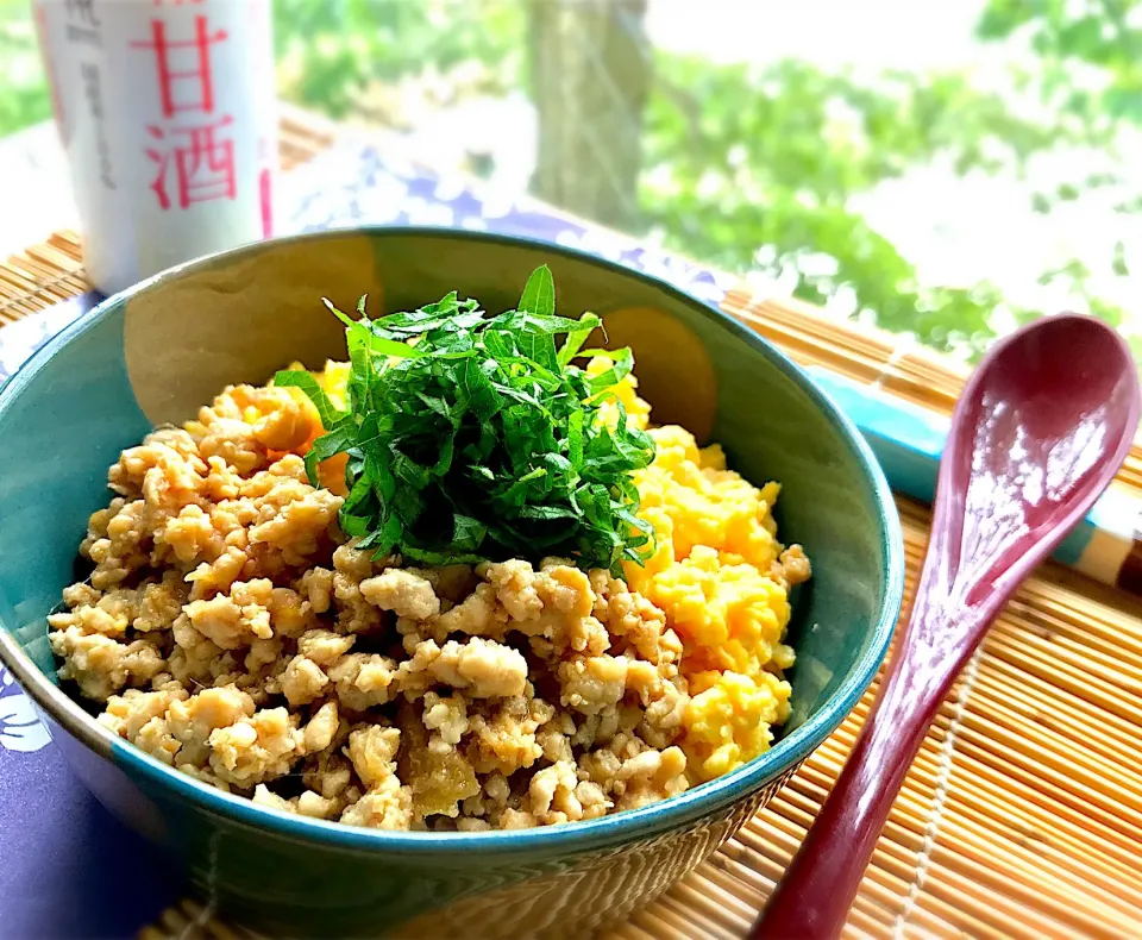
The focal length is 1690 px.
Q1. How long would a straight line from the green herb garnish at (481, 437) to the spot at (590, 459) be? (Unit: mm) Just the number.
A1. 19

Q2. How far is the green herb garnish at (481, 437) from where the picture was taken? (Unit: mm) Just the number.
A2. 258

Q3. is the spot at (371, 602) further away than 100mm from cam
True or false?
A3. true

Q4. Between the spot at (371, 602) and the spot at (17, 492), how far is it? (Unit: mm) Just the number.
A4. 61

